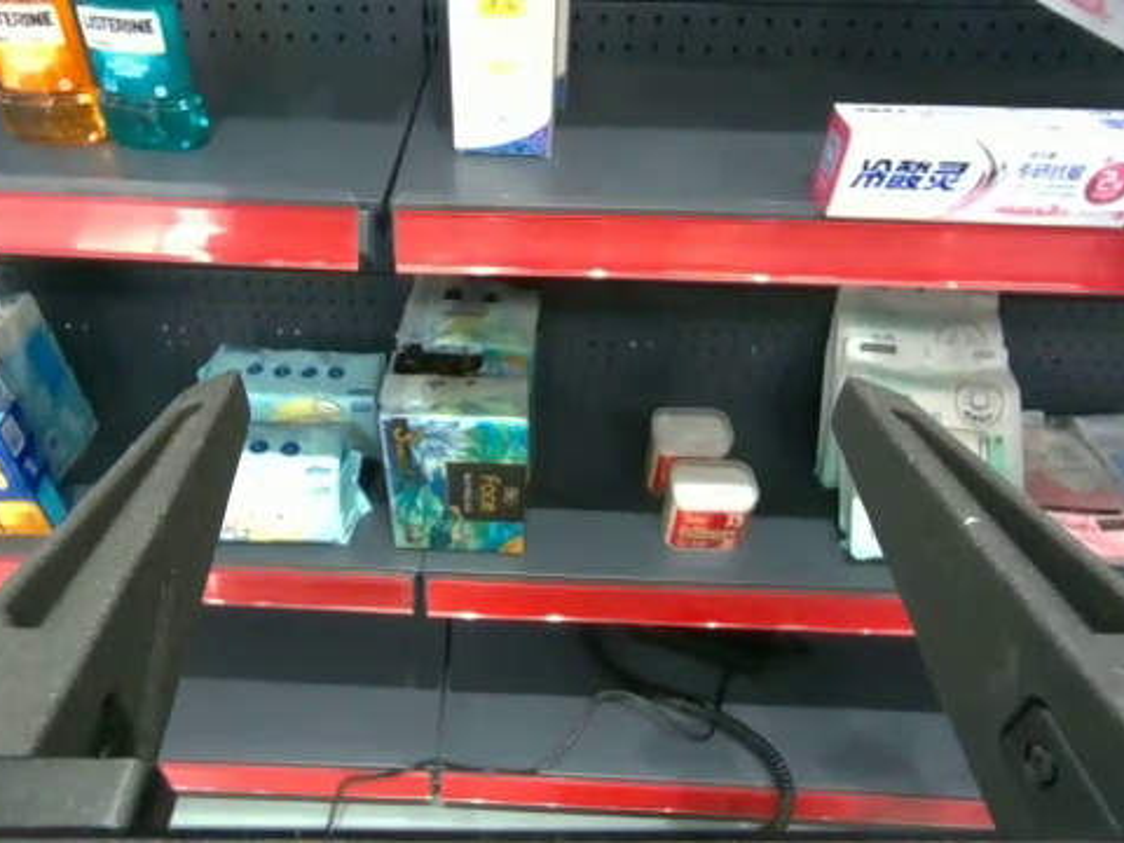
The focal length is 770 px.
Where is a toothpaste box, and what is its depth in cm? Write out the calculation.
Position in the image: (923, 162)
Edges: (994, 221), (997, 109)
Size in the image = √((997 - 994)² + (221 - 109)²) = 112 px
True size ≈ 6.7 cm
Distance from the camera = focal length · true size / size in the image = 770 · 6.7 / 112 = 46.1 cm
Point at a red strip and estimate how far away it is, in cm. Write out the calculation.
Position in the image: (1017, 258)
Edges: (816, 285), (818, 222)
Size in the image = √((818 - 816)² + (285 - 222)²) = 63 px
True size ≈ 4.0 cm
Distance from the camera = focal length · true size / size in the image = 770 · 4.0 / 63 = 48.9 cm
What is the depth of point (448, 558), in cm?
77.2
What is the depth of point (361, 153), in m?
0.546
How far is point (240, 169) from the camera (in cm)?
52.1
